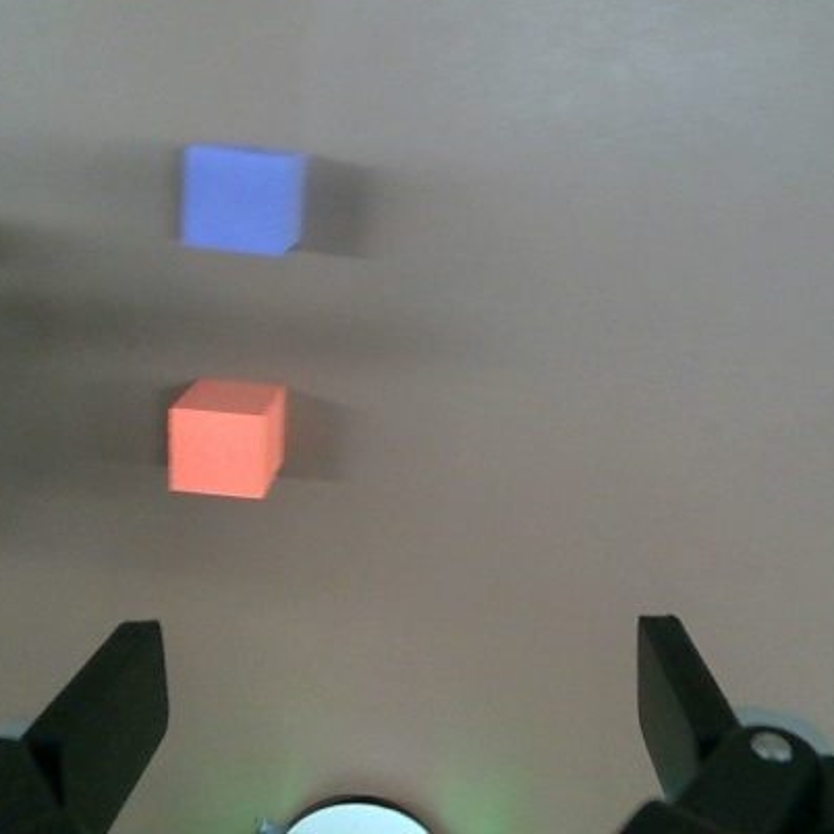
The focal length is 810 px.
**Distance the end effector must still advance to draw level with the orange block at pixel (227, 424)? Roughly is fine.**
361 millimeters in the pointing direction.

**left or right for the orange block at pixel (227, 424)**
Left, that's it.

**Where is the blue block at pixel (245, 196) relative to my fingertips, in my own frame? Roughly is fine.**
Head 112 millimeters left, 108 millimeters up and 333 millimeters forward.

